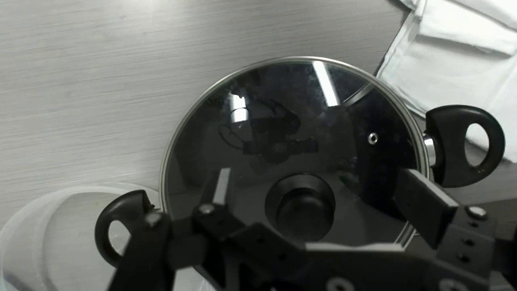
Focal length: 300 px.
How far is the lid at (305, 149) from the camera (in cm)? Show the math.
Real size ~ 22.3 cm
Edges: (180, 125), (427, 173)
Size in the image = sqrt((427 - 180)**2 + (173 - 125)**2) = 252 px
Depth = focal length * real size / size in the image = 300 * 22.3 / 252 = 26.5 cm
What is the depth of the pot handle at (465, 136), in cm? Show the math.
Real size ~ 7.5 cm
Edges: (459, 105), (474, 182)
Size in the image = sqrt((474 - 459)**2 + (182 - 105)**2) = 78 px
Depth = focal length * real size / size in the image = 300 * 7.5 / 78 = 28.8 cm
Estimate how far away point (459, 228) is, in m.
0.100
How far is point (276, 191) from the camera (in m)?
0.243
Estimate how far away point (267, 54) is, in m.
0.345
